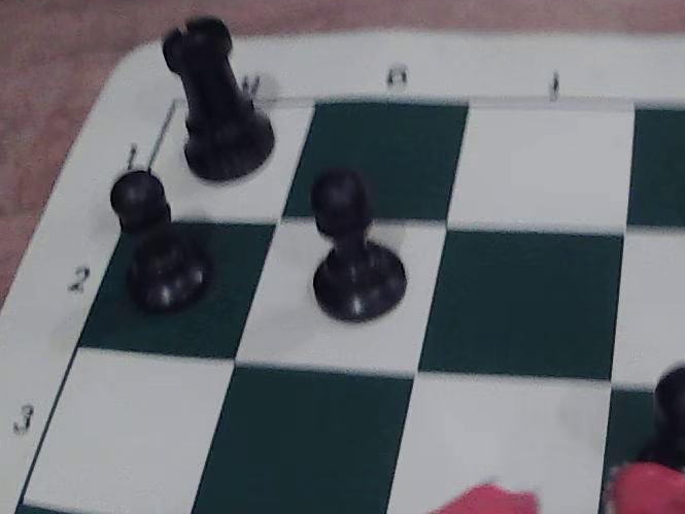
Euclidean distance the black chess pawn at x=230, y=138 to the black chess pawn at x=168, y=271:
37 mm
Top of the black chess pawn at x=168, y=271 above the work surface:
29 mm
